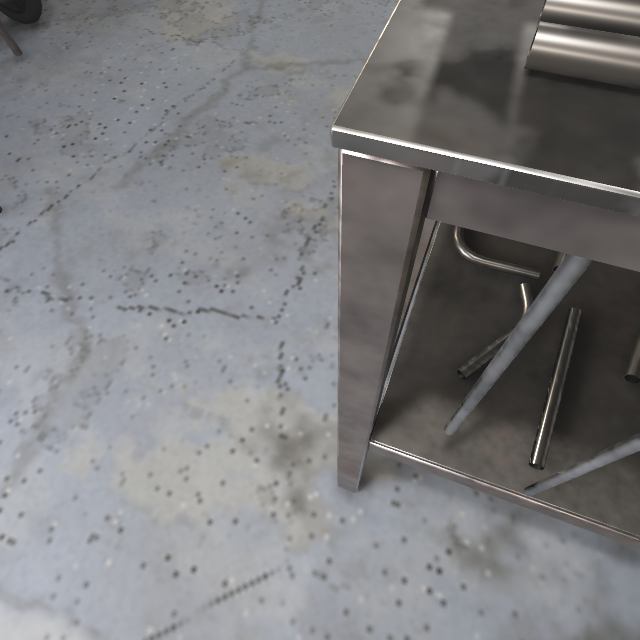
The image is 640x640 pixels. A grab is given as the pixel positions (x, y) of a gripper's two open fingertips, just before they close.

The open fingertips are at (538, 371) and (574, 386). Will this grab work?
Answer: Yes

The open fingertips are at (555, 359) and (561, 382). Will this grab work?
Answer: No

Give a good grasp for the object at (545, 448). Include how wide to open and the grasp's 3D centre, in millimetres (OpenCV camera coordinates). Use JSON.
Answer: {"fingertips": [[541, 378], [569, 389]], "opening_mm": 40, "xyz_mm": [340, 92, 658]}

